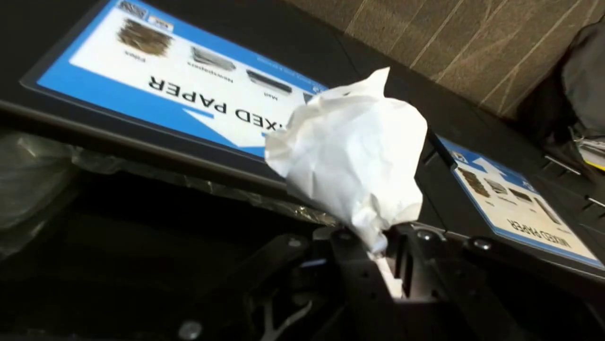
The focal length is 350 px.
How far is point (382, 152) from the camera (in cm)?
14.1
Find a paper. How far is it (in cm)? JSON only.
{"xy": [343, 154], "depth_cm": 14.0}
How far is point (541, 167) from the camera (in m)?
0.880
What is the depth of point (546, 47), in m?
1.019
